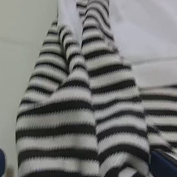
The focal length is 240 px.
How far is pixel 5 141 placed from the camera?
7.49 inches

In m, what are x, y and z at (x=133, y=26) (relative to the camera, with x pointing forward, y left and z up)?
(0.277, -0.055, 0.076)

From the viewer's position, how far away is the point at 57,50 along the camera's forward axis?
221mm

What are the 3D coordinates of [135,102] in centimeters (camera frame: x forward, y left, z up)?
(18.2, -3.7, -1.1)

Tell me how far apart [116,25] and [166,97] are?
0.361ft

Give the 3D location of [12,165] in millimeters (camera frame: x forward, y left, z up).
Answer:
(178, 62, -63)

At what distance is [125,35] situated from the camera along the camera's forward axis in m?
0.27

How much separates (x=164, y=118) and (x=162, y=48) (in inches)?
3.66

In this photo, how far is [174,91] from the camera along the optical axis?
0.23 metres

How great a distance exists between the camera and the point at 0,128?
0.20m

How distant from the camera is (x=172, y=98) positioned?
0.22 metres

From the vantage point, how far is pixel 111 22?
278 millimetres

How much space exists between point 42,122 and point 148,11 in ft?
0.71

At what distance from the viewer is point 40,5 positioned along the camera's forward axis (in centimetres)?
29.3

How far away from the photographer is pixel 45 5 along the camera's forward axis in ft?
0.96

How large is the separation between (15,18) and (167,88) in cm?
19.9

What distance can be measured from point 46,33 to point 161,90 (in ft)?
0.46
